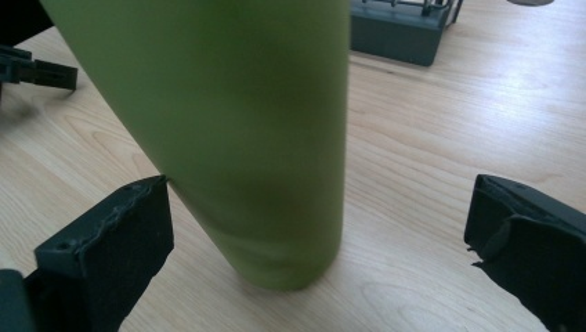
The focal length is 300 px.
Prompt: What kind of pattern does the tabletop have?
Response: The tabletop has a light wood-grain pattern.

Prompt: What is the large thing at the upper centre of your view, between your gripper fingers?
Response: It is a smooth green object, rounded like a cylinder and narrowing towards the table.

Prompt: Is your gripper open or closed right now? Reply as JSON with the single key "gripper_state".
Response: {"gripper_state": "open"}

Prompt: How far do you reckon the spot at pixel (552, 64) is from the point at (235, 125), in centimeters? Tell me briefly.
Response: Close to 31.6 centimetres.

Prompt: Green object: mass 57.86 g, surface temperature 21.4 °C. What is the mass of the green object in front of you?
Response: The green object has a mass of 57.86 g.

